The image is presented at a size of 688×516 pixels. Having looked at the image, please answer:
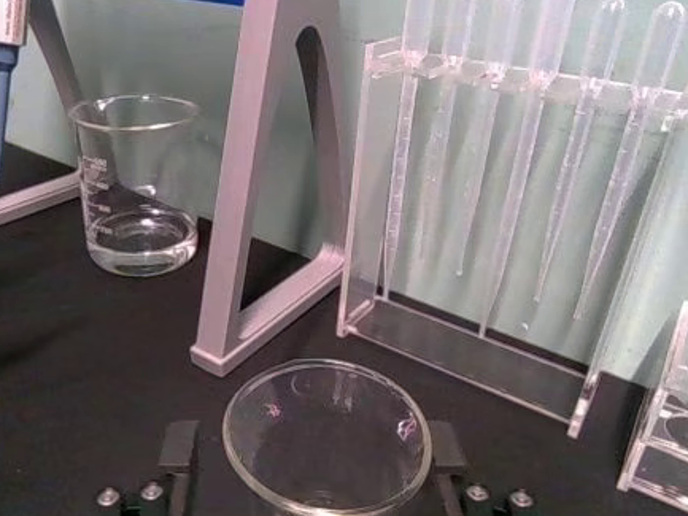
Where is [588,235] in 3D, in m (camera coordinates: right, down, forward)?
(0.143, -0.013, 0.385)

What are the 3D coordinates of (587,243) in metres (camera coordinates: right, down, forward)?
(0.143, -0.009, 0.387)

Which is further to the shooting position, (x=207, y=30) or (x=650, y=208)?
(x=207, y=30)

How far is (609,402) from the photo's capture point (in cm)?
38.4

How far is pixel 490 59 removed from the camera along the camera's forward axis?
32.6cm

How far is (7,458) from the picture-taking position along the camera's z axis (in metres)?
0.30

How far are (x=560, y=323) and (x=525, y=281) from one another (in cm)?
3.4

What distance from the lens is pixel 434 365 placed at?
0.40m

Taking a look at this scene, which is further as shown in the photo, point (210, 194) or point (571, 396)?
point (210, 194)

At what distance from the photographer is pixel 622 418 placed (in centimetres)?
37.2

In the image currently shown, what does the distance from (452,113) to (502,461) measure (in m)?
0.20

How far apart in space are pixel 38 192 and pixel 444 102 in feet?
1.25

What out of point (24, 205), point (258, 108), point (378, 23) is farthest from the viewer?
point (24, 205)

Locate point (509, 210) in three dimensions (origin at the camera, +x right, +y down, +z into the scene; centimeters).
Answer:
(10.2, -3.0, 40.1)

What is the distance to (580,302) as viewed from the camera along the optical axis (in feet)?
1.30

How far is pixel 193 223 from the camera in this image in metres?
0.49

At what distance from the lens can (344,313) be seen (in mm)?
410

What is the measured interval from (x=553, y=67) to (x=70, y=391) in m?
0.31

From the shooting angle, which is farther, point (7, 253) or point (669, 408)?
point (7, 253)

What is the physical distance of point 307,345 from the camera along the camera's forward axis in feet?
1.33

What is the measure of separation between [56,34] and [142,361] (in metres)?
0.31

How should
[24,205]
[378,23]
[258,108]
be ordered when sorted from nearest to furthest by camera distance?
1. [258,108]
2. [378,23]
3. [24,205]

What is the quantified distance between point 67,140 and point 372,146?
0.41 meters
